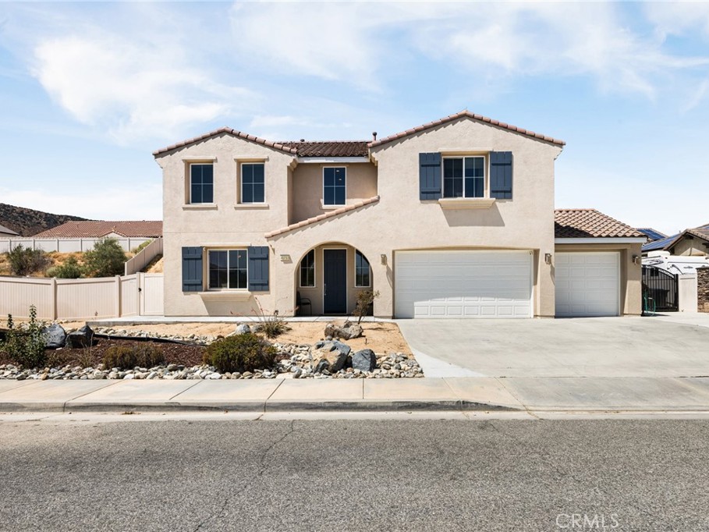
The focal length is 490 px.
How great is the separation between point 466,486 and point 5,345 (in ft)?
33.0

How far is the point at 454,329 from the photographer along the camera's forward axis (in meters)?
14.3

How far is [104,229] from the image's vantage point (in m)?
48.4

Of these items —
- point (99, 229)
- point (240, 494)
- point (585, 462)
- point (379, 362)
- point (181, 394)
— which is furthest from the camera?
point (99, 229)

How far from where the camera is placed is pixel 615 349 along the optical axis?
38.8 feet

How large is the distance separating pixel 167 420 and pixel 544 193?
14096 mm

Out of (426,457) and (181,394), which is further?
(181,394)

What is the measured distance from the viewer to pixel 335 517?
12.6 ft

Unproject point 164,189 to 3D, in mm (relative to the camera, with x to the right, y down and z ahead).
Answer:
(-6932, -2772, 17460)

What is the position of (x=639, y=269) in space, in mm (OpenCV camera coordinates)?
(9925, 118, 17313)

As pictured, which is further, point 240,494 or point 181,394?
point 181,394

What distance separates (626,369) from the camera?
9.88 metres

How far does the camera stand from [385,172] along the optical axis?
1653 cm

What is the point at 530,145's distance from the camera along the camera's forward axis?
16.6 m

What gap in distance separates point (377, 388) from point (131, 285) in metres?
13.8

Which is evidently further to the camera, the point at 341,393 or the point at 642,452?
the point at 341,393

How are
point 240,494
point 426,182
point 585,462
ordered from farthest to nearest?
point 426,182 > point 585,462 > point 240,494

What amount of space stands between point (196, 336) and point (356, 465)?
10328 millimetres

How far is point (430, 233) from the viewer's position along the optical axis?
16495 mm

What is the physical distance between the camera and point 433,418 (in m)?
6.74

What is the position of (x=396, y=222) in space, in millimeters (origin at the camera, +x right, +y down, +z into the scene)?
(1410, -1464, 16469)

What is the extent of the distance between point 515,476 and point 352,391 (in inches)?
136

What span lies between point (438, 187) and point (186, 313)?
997 centimetres
